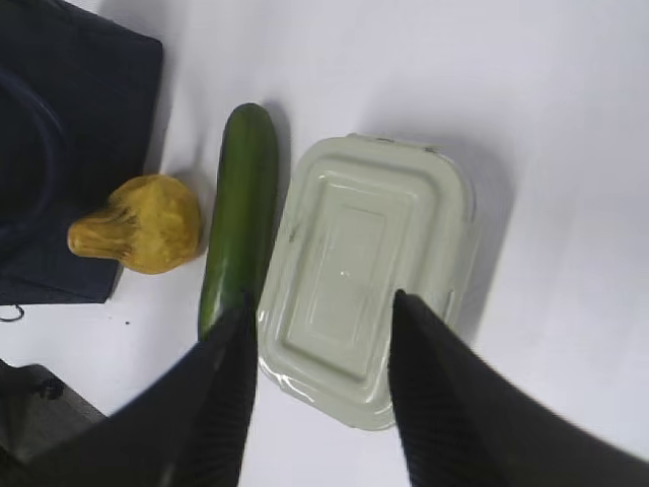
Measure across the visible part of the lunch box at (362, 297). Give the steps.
Actual span: about 14.4 cm
Endpoints: (332, 417), (402, 142)
Span in pixels = sqrt((402 - 332)^2 + (417 - 142)^2) = 284 px
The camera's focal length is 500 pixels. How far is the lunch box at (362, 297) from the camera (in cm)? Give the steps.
Depth = focal length * actual span / span in pixels = 500 * 14.4 / 284 = 25.4 cm
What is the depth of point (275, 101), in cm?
36.4
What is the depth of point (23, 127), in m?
0.33
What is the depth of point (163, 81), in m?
0.43
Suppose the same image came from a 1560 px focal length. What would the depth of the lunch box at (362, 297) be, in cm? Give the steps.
Depth = focal length * actual span / span in pixels = 1560 * 14.4 / 284 = 79.1 cm
